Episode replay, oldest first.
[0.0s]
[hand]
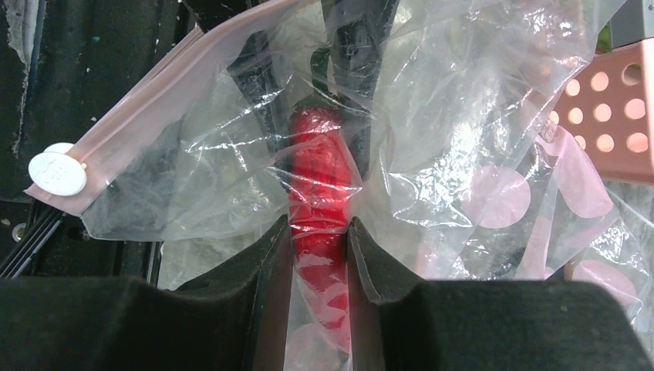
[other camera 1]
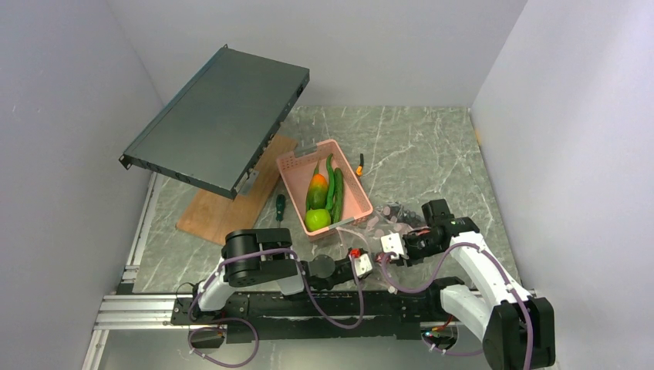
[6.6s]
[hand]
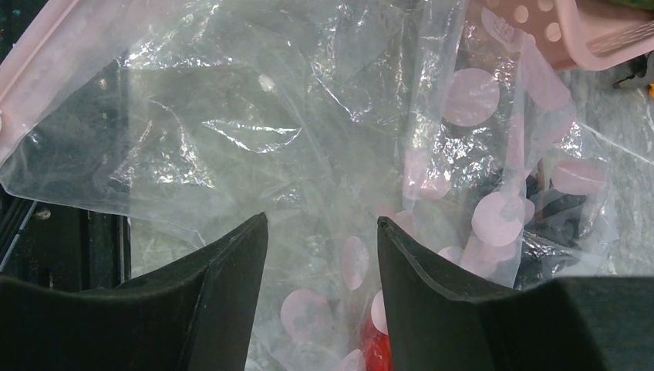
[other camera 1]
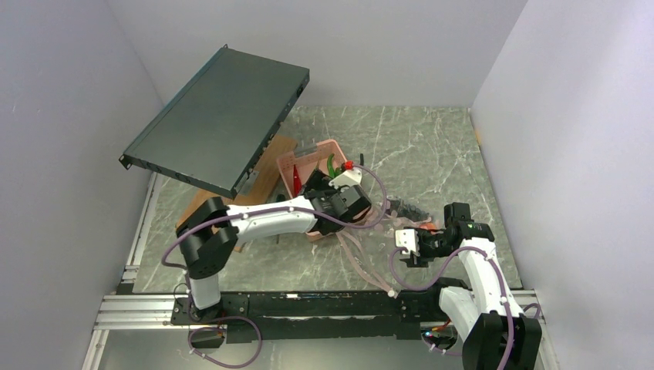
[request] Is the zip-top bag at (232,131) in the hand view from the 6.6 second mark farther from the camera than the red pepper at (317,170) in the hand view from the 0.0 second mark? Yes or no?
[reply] Yes.
